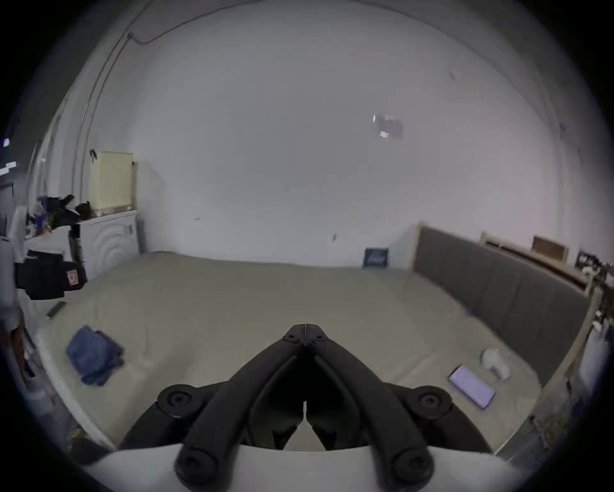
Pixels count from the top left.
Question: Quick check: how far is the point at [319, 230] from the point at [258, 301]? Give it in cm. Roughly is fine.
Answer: 63 cm

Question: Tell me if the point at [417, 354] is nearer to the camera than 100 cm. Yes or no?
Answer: Yes

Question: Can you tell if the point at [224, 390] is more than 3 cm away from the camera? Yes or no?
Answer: Yes

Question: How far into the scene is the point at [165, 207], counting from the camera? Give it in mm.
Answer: 1130 mm

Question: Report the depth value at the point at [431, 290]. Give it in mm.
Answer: 766 mm

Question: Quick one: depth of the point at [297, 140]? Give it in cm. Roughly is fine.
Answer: 103 cm

